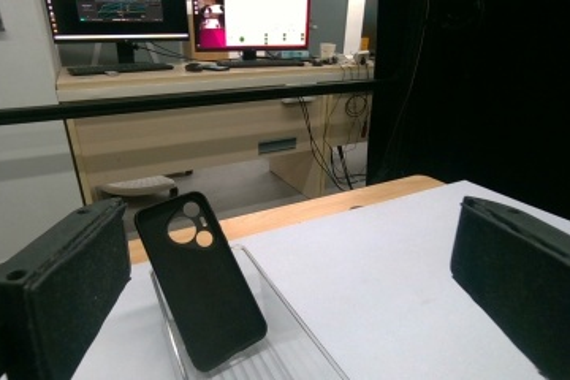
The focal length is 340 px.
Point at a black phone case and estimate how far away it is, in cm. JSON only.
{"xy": [220, 322], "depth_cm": 32.9}
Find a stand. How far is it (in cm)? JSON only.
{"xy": [287, 357], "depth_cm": 32.6}
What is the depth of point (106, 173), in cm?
142.6
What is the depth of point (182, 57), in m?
1.897
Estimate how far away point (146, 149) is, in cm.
145.4
